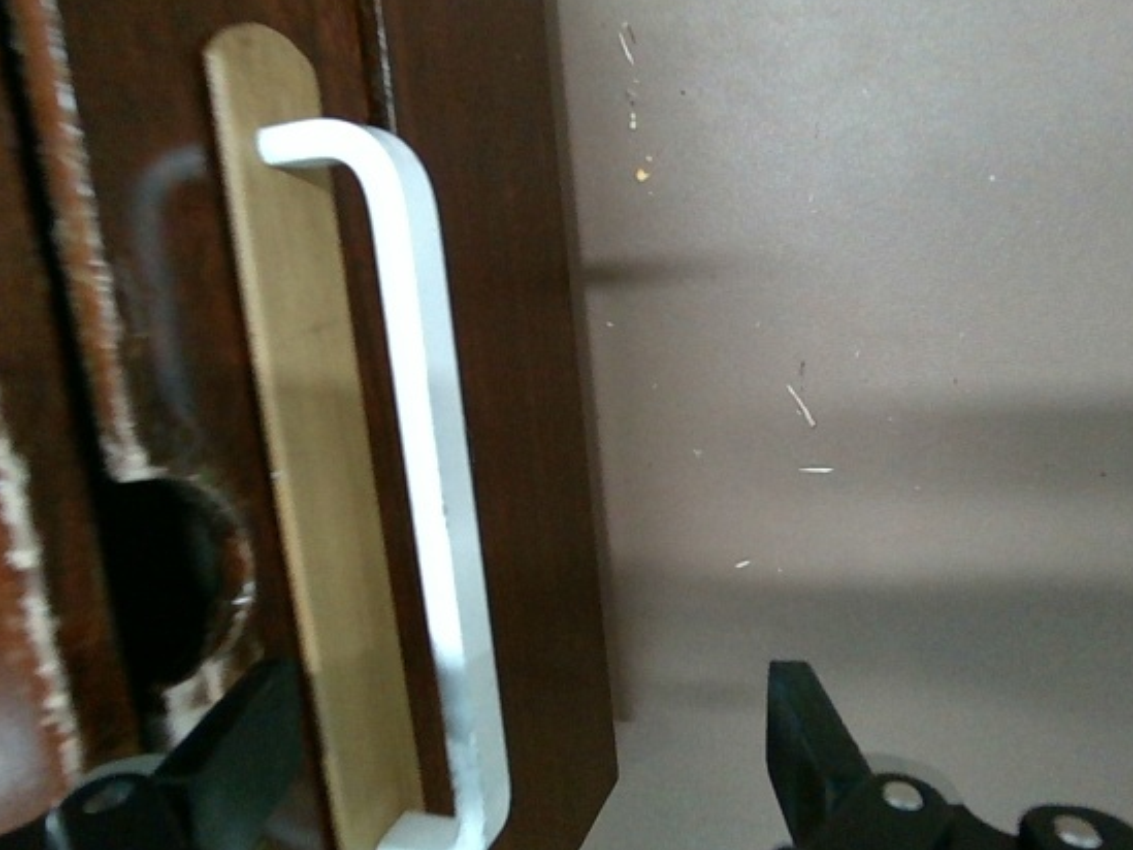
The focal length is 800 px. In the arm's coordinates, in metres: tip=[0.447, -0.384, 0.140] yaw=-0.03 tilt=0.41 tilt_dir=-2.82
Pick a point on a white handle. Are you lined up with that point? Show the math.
White handle: at (424, 473)
Going straight down, the gripper lands at: (707, 461)
Gap right in the picture ≈ -0.022 m
Gap up in the picture ≈ 0.043 m
Picture right, in the arm's axes = (cos(yaw), sin(yaw)) = (cos(-0.03), sin(-0.03)) = (1.000, -0.030)
Picture up, in the arm's axes = (-sin(yaw), cos(yaw)) = (0.030, 1.000)
Move = gap right × picture right + gap up × picture up = -0.022 × (1.000, -0.030) + 0.043 × (0.030, 1.000) = (-0.021, 0.044) m
New position = tip + move = (0.447, -0.384) + (-0.021, 0.044) = (0.426, -0.340) m
Distance to move = √((-0.021)² + 0.044²) = 0.049 m
Lined up (within 0.02 m)? 0.049 ≥ 0.02, so no
